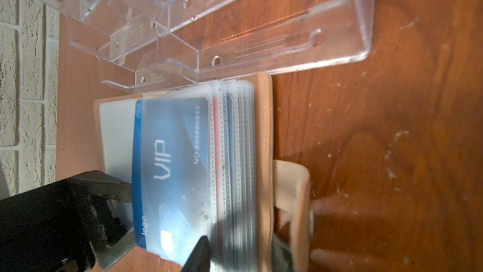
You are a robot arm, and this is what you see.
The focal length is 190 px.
Align with the blue credit card @ <175, 218>: left or right?
Answer:
left
